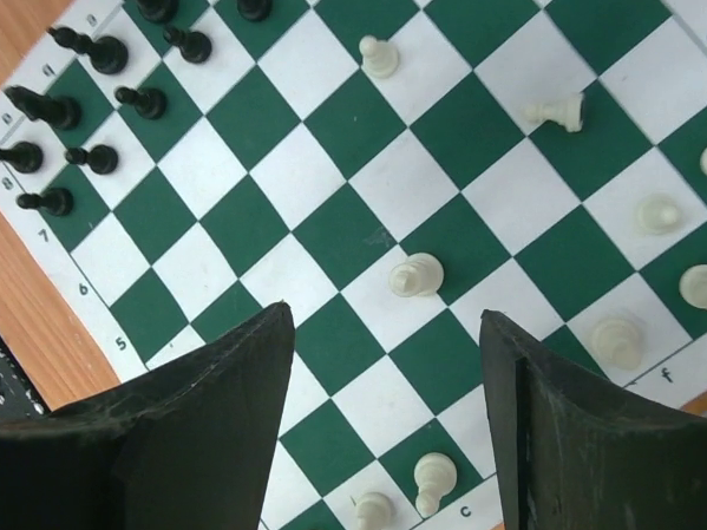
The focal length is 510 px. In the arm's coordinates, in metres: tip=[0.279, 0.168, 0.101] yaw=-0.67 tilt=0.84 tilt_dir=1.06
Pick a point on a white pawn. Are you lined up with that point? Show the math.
White pawn: at (436, 472)
Going straight down, the gripper lands at: (424, 288)
Error right in the image ≈ 0.006 m
Error up in the image ≈ -0.085 m
Image right, in the arm's axes = (cos(yaw), sin(yaw)) = (cos(-0.67), sin(-0.67)) = (0.784, -0.621)
Image up, in the arm's axes = (-sin(yaw), cos(yaw)) = (0.621, 0.784)
Move = error right × image right + error up × image up = 0.006 × (0.784, -0.621) + (-0.085) × (0.621, 0.784) = (-0.048, -0.070) m
Goal = tip + move = (0.279, 0.168) + (-0.048, -0.070) = (0.231, 0.098) m
Distance to move = √((-0.048)² + (-0.070)²) = 0.085 m
Lined up (within 0.02 m)? 0.085 ≥ 0.02, so no
